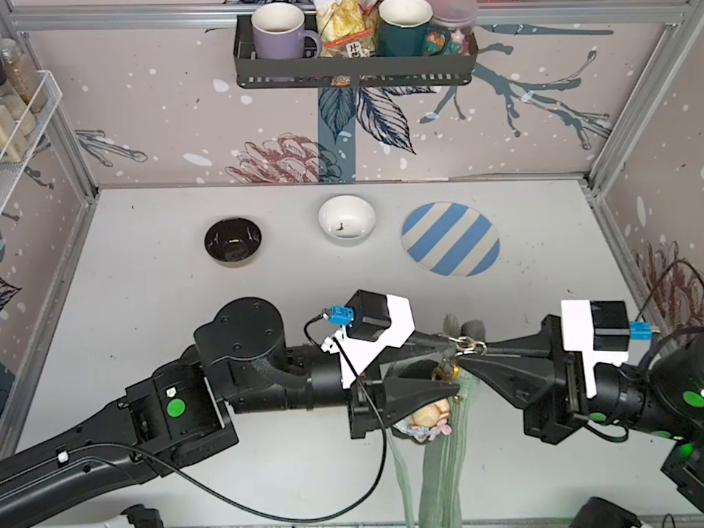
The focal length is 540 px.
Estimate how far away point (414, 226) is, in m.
1.149
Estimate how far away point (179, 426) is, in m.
0.443
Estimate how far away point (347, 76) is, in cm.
88.5
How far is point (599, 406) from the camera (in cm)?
46.4
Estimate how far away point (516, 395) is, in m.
0.497
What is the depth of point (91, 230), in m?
1.154
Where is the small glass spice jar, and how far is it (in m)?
(19, 71), 0.854 m
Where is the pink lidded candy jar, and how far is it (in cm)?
(454, 8), 86.2 cm
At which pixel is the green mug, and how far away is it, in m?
(404, 29), 0.812 m
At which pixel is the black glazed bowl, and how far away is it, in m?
(233, 242), 1.083 m
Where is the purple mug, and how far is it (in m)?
(279, 33), 0.821 m
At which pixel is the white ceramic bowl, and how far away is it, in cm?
(347, 220), 113.7 cm
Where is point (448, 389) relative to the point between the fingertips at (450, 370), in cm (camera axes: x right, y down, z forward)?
-0.8, 1.2, -2.3
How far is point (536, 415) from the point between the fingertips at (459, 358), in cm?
8.3
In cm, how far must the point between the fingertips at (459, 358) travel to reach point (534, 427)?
8.6
